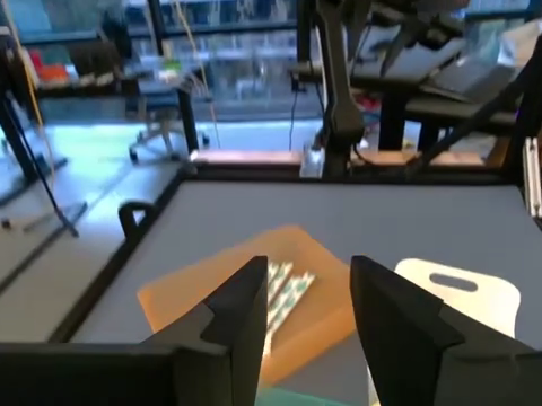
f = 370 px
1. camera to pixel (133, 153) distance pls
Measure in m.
3.190
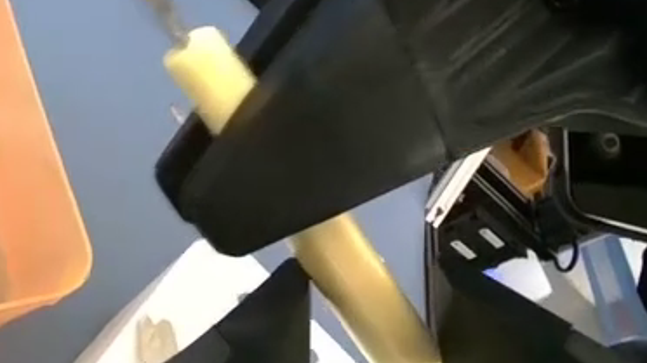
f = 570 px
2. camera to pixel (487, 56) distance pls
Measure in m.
0.081
